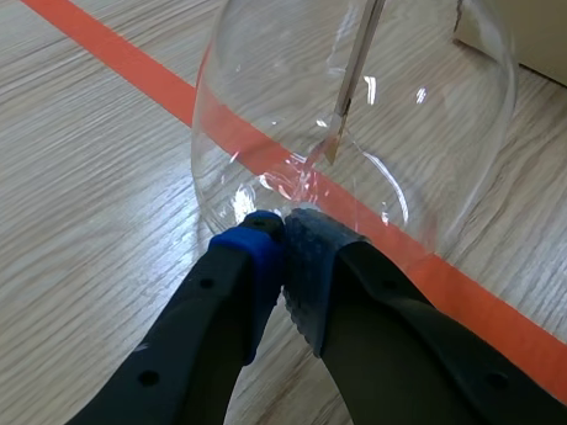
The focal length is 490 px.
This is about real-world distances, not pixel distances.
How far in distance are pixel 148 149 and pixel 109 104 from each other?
0.113 feet

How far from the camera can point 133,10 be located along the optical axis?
260 millimetres

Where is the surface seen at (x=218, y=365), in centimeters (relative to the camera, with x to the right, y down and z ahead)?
(-1.2, 2.7, 8.5)

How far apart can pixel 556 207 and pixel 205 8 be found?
7.97 inches

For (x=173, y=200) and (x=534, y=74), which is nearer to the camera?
(x=173, y=200)

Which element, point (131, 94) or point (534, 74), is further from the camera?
point (534, 74)

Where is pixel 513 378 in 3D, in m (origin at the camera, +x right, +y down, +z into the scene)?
(0.032, 0.023, 0.070)

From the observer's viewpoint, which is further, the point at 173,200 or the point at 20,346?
the point at 173,200

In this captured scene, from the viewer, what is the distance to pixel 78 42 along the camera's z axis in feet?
0.78

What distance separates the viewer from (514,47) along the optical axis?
26.2 cm

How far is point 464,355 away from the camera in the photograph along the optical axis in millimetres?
74

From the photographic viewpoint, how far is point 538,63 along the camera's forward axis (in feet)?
0.85

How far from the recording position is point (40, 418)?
133mm

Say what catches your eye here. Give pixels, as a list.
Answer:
- thin rod (365,36)

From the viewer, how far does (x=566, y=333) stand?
17.2 centimetres

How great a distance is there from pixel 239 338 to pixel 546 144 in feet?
0.63

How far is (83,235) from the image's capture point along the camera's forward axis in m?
0.17

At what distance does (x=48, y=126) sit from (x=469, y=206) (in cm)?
17.9
